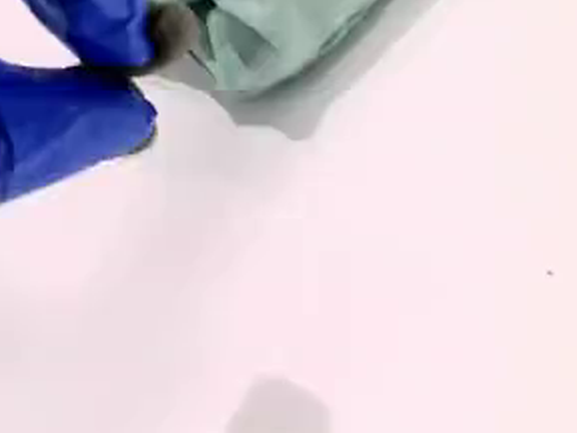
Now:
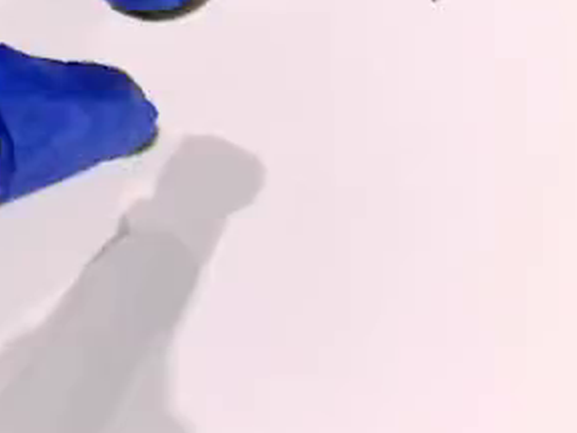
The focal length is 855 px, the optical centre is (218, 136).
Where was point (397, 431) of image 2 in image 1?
out of view
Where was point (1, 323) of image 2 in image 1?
out of view
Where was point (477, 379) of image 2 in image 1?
out of view
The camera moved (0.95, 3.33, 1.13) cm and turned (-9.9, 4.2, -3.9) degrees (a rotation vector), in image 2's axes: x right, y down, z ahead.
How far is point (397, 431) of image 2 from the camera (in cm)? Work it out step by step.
In image 1: out of view, so can't triangulate
Depth by eye ~ 11.9 cm
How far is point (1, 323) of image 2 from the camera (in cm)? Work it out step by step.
In image 1: out of view, so can't triangulate
Depth by eye ~ 15.7 cm
